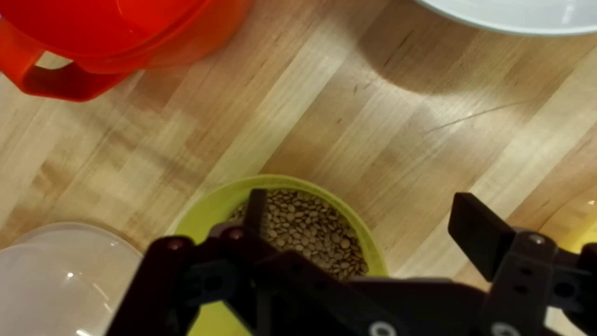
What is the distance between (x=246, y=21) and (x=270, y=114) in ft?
0.201

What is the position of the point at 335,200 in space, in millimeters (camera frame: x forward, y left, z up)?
(200, -21, -19)

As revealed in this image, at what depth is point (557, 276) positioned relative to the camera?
11.3cm

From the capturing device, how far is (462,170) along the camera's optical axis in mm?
201

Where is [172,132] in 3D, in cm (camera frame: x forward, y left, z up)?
(23.1, 8.5, 2.4)

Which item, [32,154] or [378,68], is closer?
[378,68]

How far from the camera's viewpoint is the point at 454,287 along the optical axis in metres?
0.094

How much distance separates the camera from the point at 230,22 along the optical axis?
0.182 metres

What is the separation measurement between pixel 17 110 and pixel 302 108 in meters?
0.213

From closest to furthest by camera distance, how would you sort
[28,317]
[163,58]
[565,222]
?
1. [163,58]
2. [565,222]
3. [28,317]

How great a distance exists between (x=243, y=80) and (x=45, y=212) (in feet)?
0.588

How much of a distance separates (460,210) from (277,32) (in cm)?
14.9

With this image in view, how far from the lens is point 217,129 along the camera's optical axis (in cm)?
22.6

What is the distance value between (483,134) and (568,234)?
66 mm

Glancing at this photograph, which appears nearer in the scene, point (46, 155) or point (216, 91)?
point (216, 91)

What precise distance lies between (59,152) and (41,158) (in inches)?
0.66

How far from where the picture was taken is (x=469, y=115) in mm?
199

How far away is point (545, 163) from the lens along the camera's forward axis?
19.3 centimetres

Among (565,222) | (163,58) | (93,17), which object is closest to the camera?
(163,58)

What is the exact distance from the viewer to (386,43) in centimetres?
20.4

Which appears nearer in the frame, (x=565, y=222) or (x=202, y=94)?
(x=565, y=222)

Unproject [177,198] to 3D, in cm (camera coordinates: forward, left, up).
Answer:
(23.3, 8.3, -2.1)

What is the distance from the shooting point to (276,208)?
0.687 ft
